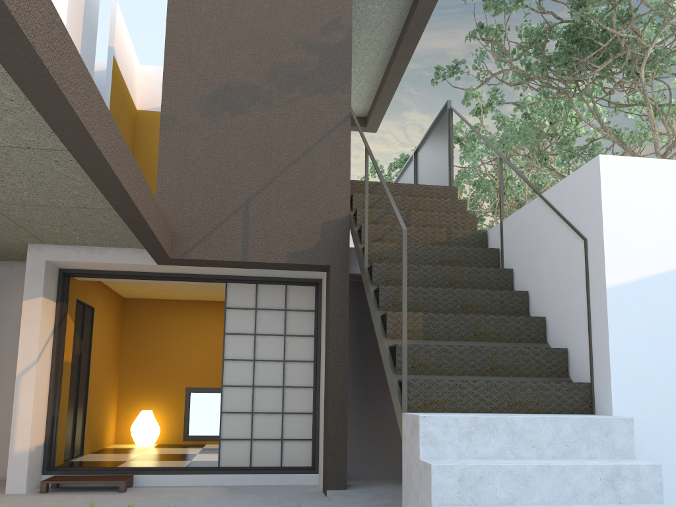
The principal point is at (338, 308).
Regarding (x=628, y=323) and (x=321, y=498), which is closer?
(x=628, y=323)

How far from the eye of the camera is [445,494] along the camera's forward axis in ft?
8.74

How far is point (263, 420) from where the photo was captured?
5.79 metres

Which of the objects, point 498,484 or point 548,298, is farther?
point 548,298

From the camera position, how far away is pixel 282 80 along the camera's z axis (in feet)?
18.0

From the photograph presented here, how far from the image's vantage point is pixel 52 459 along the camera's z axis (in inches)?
216

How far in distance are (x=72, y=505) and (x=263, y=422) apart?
1874 mm

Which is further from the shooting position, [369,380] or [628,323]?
[369,380]

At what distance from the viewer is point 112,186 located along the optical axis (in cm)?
332

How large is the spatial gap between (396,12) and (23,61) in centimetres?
561

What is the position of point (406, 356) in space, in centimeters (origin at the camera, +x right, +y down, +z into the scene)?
(38, 27, 327)

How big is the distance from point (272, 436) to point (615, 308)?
11.7 ft

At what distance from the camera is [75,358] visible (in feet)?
20.7

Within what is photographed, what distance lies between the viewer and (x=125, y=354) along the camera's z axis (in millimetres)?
8287

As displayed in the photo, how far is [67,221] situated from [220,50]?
2196 millimetres

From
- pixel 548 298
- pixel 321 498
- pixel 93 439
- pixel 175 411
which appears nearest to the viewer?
pixel 548 298

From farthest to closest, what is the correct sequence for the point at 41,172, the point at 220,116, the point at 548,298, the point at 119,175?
the point at 220,116
the point at 548,298
the point at 41,172
the point at 119,175

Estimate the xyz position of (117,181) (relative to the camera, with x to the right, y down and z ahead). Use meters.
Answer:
(-1.23, -0.71, 3.24)

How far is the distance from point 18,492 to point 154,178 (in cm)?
511

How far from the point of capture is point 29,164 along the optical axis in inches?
134

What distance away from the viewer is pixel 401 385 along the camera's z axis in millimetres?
3487

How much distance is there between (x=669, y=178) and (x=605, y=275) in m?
0.75

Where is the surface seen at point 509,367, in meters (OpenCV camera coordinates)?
(1.06, 0.36, 3.61)
